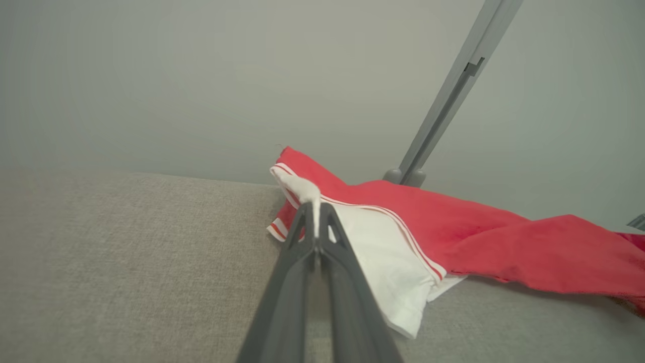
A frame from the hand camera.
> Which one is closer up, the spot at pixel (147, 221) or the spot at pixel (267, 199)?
The spot at pixel (147, 221), I think.
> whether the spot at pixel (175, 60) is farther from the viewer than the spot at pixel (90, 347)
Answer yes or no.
Yes
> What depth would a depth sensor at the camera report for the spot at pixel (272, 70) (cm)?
Somewhere near 34.9 cm.
